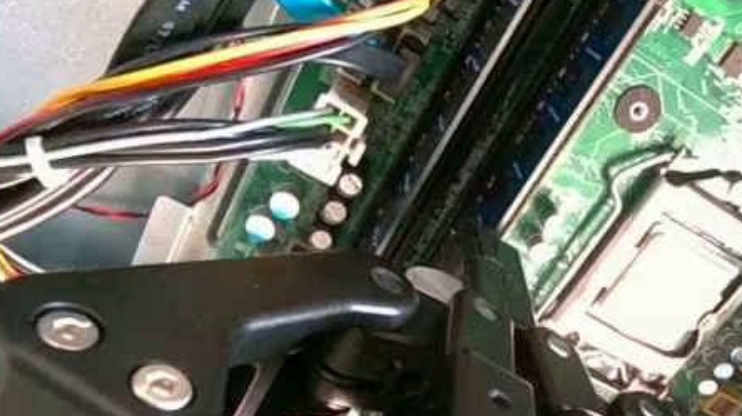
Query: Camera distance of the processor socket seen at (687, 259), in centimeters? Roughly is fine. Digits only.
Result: 19
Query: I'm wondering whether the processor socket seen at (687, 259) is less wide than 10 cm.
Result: yes
